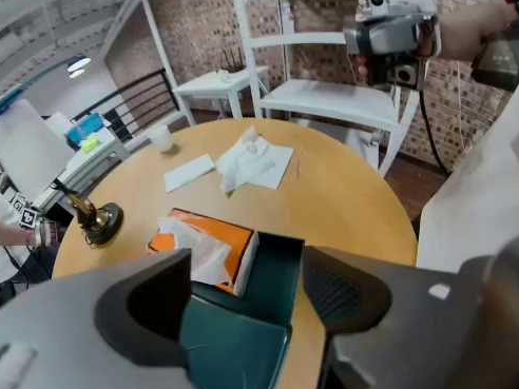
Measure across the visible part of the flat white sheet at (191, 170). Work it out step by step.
Physical size: about 15.4 cm
Edge pixels: (164, 184), (212, 160)
Size in pixels = sqrt((212 - 164)^2 + (184 - 160)^2) = 54 px
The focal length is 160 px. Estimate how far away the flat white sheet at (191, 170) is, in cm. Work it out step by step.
Distance from the camera = focal length * physical size / size in pixels = 160 * 15.4 / 54 = 45.6 cm
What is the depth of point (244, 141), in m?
0.47
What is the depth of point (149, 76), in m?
2.42
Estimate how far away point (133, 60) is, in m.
2.78
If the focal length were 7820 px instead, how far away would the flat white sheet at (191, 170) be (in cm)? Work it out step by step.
Distance from the camera = focal length * physical size / size in pixels = 7820 * 15.4 / 54 = 2230.1 cm
